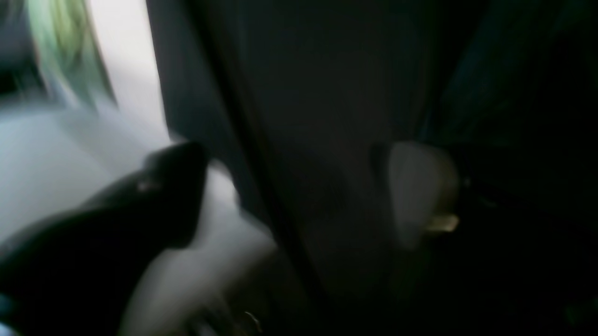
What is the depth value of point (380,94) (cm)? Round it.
About 21 centimeters.
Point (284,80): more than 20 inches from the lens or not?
Nope.
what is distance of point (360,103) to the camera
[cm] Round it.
About 22 centimeters.
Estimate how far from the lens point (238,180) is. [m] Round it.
About 0.39 meters.
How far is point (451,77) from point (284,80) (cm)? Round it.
About 15 centimeters.
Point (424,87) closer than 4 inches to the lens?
Nope.
